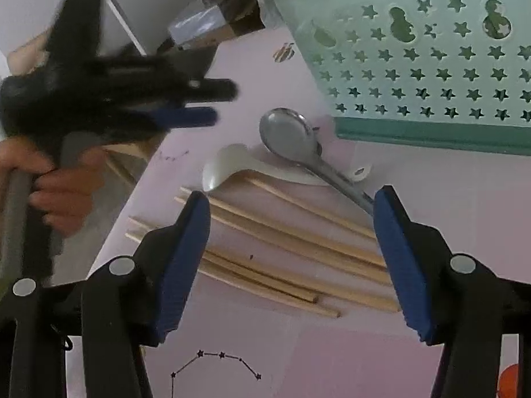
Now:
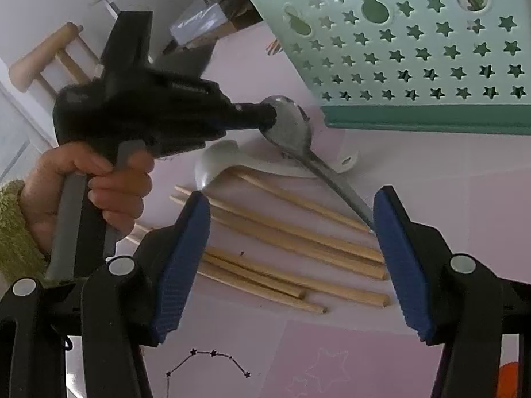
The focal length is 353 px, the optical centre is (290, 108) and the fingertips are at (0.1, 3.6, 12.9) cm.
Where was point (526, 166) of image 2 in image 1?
out of view
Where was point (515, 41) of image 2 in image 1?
[530, 69]
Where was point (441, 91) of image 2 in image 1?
[455, 110]
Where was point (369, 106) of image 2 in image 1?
[383, 120]
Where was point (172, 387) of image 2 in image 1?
[177, 389]
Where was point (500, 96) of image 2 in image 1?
[511, 118]
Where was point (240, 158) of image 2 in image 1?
[250, 162]
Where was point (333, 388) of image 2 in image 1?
[346, 390]
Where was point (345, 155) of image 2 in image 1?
[358, 166]
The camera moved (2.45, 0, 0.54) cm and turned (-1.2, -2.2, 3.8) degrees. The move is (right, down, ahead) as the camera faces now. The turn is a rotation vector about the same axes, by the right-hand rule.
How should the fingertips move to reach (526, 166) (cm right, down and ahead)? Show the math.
Match in image 1: out of view, so can't triangulate
Depth by eye ≈ 18.3 cm
Right of the camera ≈ 14.8 cm
Down from the camera ≈ 3.7 cm
Offset = (right, down, depth) - fingertips = (14.8, 3.7, 18.3) - (0.1, 3.6, 12.9) = (14.7, 0.1, 5.4) cm
Between the fingers? no
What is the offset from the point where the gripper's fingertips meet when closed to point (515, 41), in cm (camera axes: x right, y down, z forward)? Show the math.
Match in image 1: (530, 69)
Lens distortion: too large to triangulate
Depth by eye ≈ 16.6 cm
Right of the camera ≈ 12.6 cm
Down from the camera ≈ -3.7 cm
Offset = (right, down, depth) - fingertips = (12.6, -3.7, 16.6) - (0.1, 3.6, 12.9) = (12.5, -7.3, 3.7) cm
Between the fingers? no
